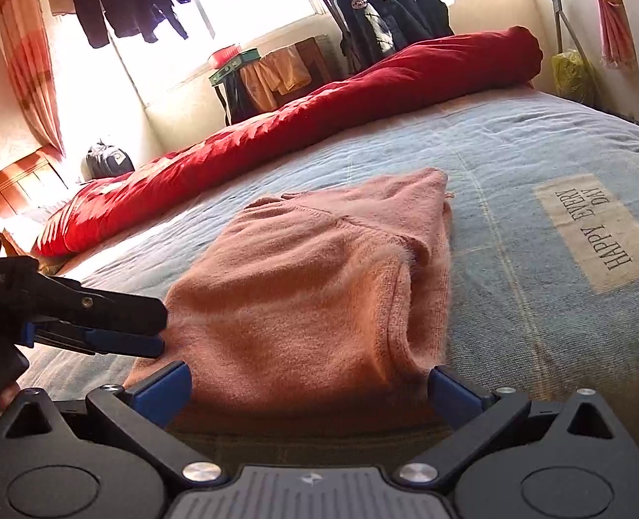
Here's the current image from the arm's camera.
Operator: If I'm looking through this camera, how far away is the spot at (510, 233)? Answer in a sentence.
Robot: The spot at (510, 233) is at a depth of 275 mm.
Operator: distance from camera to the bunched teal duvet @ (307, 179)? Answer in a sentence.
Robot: I don't see any bunched teal duvet in this image.
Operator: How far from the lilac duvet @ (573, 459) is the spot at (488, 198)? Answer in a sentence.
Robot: This image doesn't seem to have a lilac duvet in it.
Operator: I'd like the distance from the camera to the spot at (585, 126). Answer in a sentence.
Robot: The distance from the camera to the spot at (585, 126) is 397 mm.
